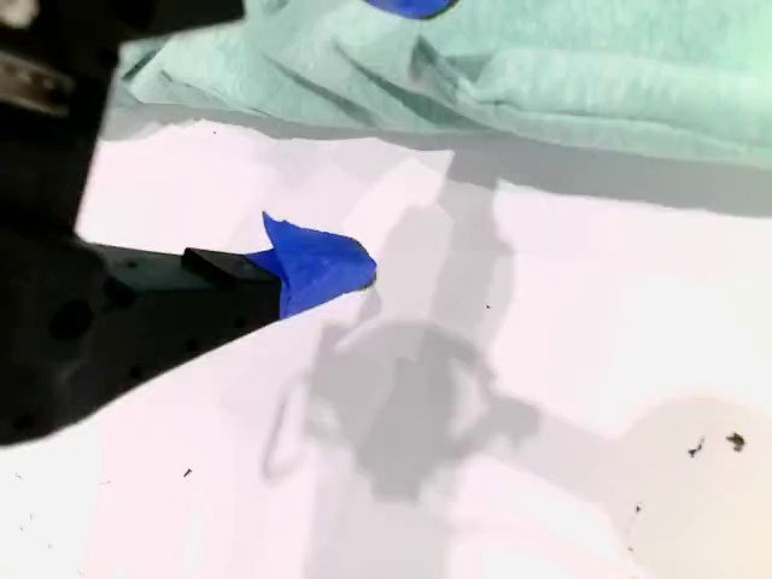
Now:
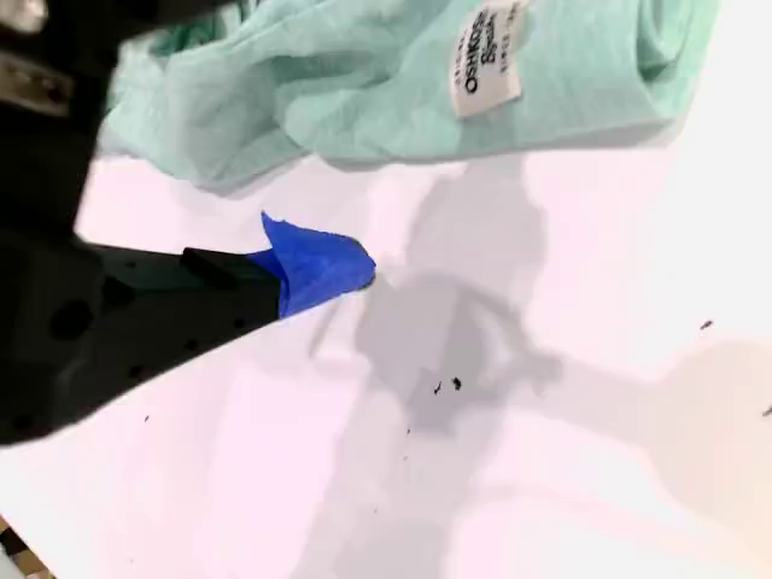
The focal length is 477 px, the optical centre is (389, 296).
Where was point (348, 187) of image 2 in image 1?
[513, 217]
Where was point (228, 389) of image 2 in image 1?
[281, 482]
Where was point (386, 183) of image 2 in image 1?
[582, 213]
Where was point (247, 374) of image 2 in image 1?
[317, 464]
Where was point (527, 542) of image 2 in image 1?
out of view
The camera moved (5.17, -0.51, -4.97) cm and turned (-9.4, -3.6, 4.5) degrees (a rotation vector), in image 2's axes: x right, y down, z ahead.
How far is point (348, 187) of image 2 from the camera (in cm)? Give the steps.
Same point in image 1: (513, 217)
Lens distortion: small
Without the rotation = (513, 217) rotated by (9.4, 3.6, -4.5) degrees = (542, 120)
Shift in x = 542 − 348 = 194 px
Pixels from centre = 542 − 389 = 153 px
Depth = (focal length × move right − pixels from centre × move ahead) ÷ shift = (477 × 5.17 − 153 × (-4.97)) ÷ 194 = (2466.09 − (-760.41)) ÷ 194 = 3226.5 ÷ 194 = 16.6 cm
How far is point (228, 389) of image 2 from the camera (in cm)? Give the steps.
Same point in image 1: (281, 482)
Lens distortion: small
Without the rotation = (281, 482) rotated by (9.4, 3.6, -4.5) degrees = (328, 401)
Shift in x = 328 − 228 = 100 px
Pixels from centre = 328 − 389 = -61 px
Depth = (focal length × move right − pixels from centre × move ahead) ÷ shift = (477 × 5.17 − (-61) × (-4.97)) ÷ 100 = (2466.09 − 303.17) ÷ 100 = 2162.92 ÷ 100 = 21.6 cm
